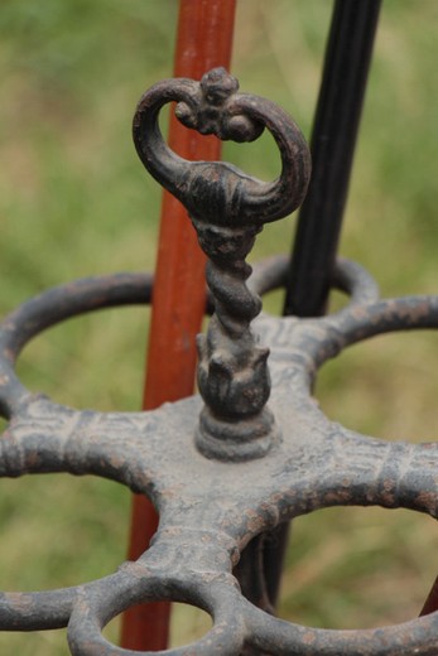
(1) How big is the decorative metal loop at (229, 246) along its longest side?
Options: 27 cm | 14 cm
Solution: 14 cm
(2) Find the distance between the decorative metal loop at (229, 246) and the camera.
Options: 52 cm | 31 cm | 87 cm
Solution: 87 cm
